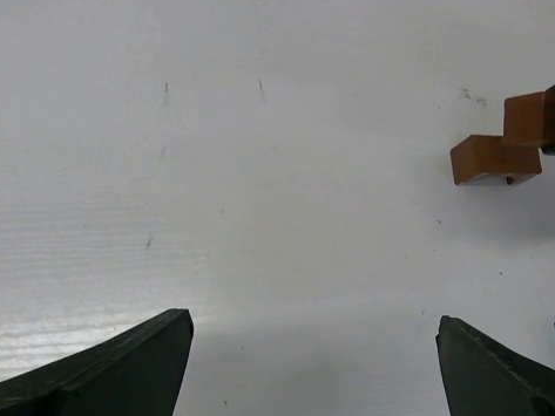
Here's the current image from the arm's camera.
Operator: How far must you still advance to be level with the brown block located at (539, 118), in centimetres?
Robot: 17.0 centimetres
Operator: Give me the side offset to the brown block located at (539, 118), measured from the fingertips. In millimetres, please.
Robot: right 133 millimetres
